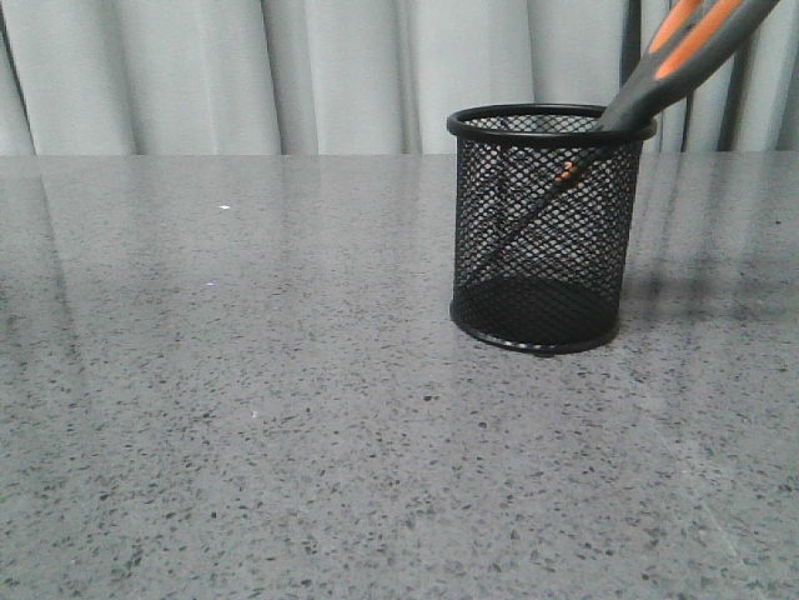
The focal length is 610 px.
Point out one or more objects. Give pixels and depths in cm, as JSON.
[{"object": "grey pleated curtain", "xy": [79, 78], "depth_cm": 63.7}]
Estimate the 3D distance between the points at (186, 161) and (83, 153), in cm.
10.7
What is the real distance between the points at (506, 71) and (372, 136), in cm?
15.4
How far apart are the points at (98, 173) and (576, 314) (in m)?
0.600
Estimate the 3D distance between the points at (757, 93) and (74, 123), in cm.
73.4
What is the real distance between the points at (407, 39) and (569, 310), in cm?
51.6
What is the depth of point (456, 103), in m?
0.653
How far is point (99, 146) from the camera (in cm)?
66.8
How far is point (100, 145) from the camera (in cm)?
66.8
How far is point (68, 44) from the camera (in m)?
0.625
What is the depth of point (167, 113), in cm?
69.5
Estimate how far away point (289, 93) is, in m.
0.696
